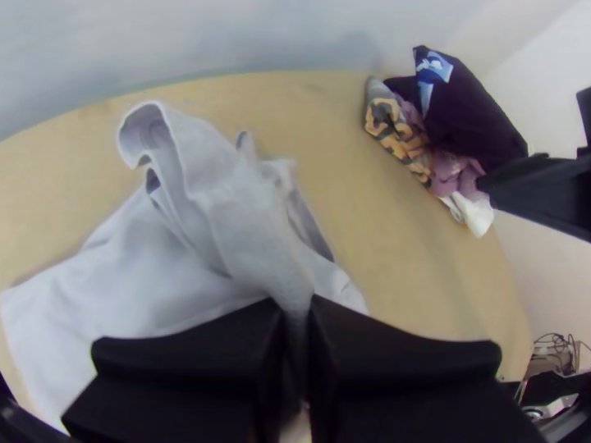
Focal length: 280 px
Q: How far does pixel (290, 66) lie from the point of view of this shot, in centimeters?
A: 45.5
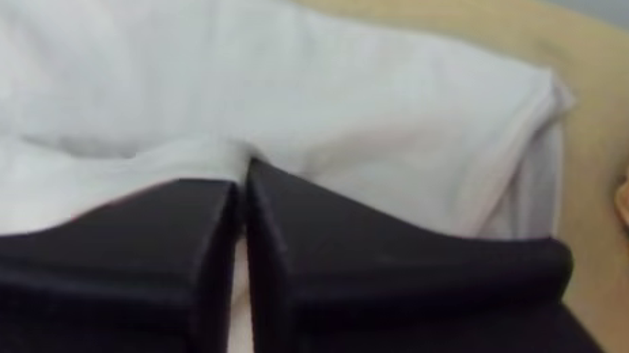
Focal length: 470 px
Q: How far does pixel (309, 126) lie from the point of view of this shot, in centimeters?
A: 21.1
